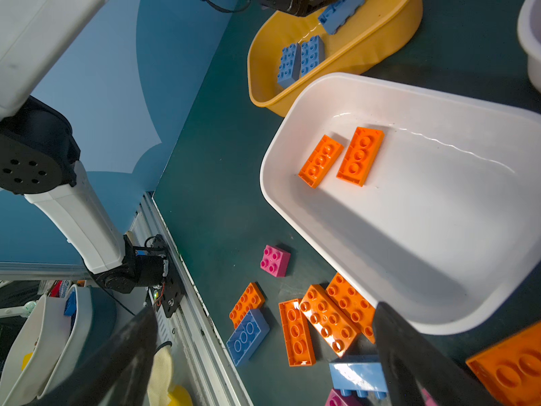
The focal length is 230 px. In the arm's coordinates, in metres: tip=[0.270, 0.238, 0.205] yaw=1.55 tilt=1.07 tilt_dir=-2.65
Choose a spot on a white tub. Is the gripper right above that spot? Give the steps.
White tub: at (466, 202)
Spot straight below the gripper: (386, 300)
Offset right in the image ≈ 0.084 m
Offset up in the image ≈ 0.077 m
Image right, in the arm's axes = (cos(yaw), sin(yaw)) = (cos(1.55), sin(1.55)) = (0.021, 1.000)
Image up, in the arm's axes = (-sin(yaw), cos(yaw)) = (-1.000, 0.021)
Move = offset right × image right + offset up × image up = 0.084 × (0.021, 1.000) + 0.077 × (-1.000, 0.021) = (-0.075, 0.086) m
Goal = tip + move = (0.270, 0.238) + (-0.075, 0.086) = (0.195, 0.324) m
Length of the move = √((-0.075)² + 0.086²) = 0.114 m
Lined up (within 0.02 m)? 0.114 ≥ 0.02, so no
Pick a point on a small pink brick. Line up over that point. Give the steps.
Small pink brick: at (275, 261)
Spot straight below the gripper: (386, 300)
Offset right in the image ≈ -0.127 m
Offset up in the image ≈ 0.044 m
Image right, in the arm's axes = (cos(yaw), sin(yaw)) = (cos(1.55), sin(1.55)) = (0.021, 1.000)
Image up, in the arm's axes = (-sin(yaw), cos(yaw)) = (-1.000, 0.021)
Move = offset right × image right + offset up × image up = -0.127 × (0.021, 1.000) + 0.044 × (-1.000, 0.021) = (-0.047, -0.126) m
Goal = tip + move = (0.270, 0.238) + (-0.047, -0.126) = (0.223, 0.112) m
Length of the move = √((-0.047)² + (-0.126)²) = 0.134 m
Lined up to begin with (within 0.02 m)? 0.134 ≥ 0.02, so no
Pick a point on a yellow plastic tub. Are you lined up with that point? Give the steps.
Yellow plastic tub: at (381, 27)
Spot straight below the gripper: (386, 300)
Offset right in the image ≈ 0.064 m, after correcting for the viewing angle (in raw pixels, the point is left of the landing spot)
Offset up in the image ≈ 0.254 m
Image right, in the arm's axes = (cos(yaw), sin(yaw)) = (cos(1.55), sin(1.55)) = (0.021, 1.000)
Image up, in the arm's axes = (-sin(yaw), cos(yaw)) = (-1.000, 0.021)
Move = offset right × image right + offset up × image up = 0.064 × (0.021, 1.000) + 0.254 × (-1.000, 0.021) = (-0.253, 0.069) m
Goal = tip + move = (0.270, 0.238) + (-0.253, 0.069) = (0.017, 0.307) m
Length of the move = √((-0.253)² + 0.069²) = 0.262 m
Lined up (within 0.02 m)? 0.262 ≥ 0.02, so no
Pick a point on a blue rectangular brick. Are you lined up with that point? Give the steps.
Blue rectangular brick: at (250, 333)
Spot straight below the gripper: (386, 300)
Offset right in the image ≈ -0.172 m
Offset up in the image ≈ -0.040 m
Image right, in the arm's axes = (cos(yaw), sin(yaw)) = (cos(1.55), sin(1.55)) = (0.021, 1.000)
Image up, in the arm's axes = (-sin(yaw), cos(yaw)) = (-1.000, 0.021)
Move = offset right × image right + offset up × image up = -0.172 × (0.021, 1.000) + (-0.040) × (-1.000, 0.021) = (0.036, -0.173) m
Goal = tip + move = (0.270, 0.238) + (0.036, -0.173) = (0.306, 0.065) m
Length of the move = √(0.036² + (-0.173)²) = 0.177 m
Lined up (within 0.02 m)? 0.177 ≥ 0.02, so no
